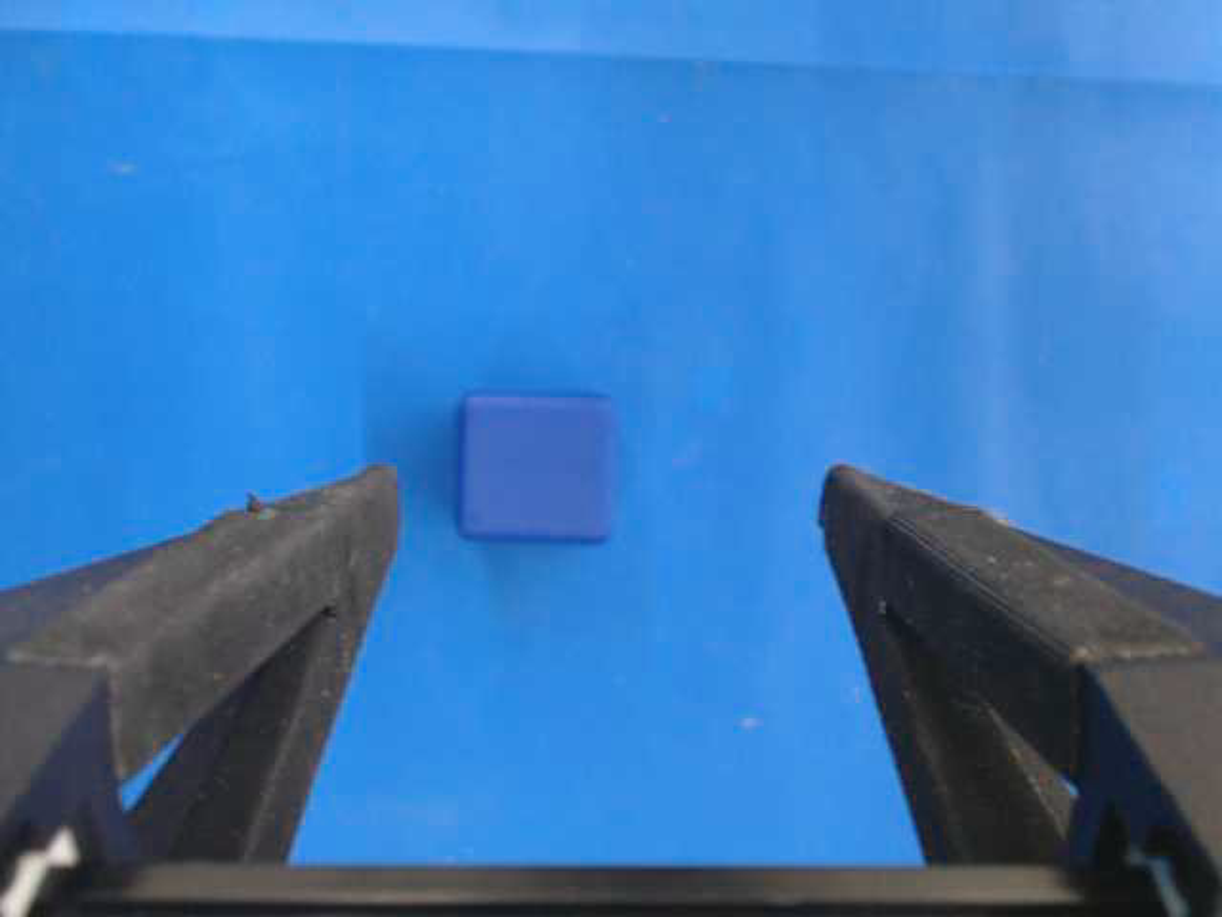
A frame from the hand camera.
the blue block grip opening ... 4 centimeters
